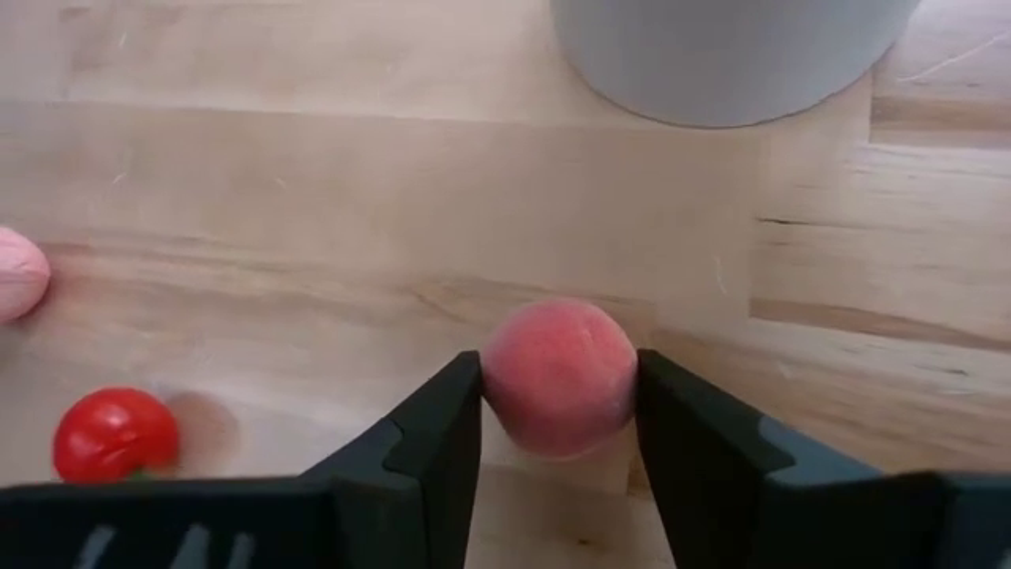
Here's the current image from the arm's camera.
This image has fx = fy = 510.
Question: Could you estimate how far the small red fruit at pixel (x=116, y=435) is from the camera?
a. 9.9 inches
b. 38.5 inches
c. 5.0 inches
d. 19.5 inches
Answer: c

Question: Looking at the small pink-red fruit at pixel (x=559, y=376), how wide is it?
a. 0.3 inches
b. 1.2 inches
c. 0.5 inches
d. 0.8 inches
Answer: b

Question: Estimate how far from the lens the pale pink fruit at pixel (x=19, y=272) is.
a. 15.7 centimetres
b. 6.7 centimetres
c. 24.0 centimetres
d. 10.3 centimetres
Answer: a

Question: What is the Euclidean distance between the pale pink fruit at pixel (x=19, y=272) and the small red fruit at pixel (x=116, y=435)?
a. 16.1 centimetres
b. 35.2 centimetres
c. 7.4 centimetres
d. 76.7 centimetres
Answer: c

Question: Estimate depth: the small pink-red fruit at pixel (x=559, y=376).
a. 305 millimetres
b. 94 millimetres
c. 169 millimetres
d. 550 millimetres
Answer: b

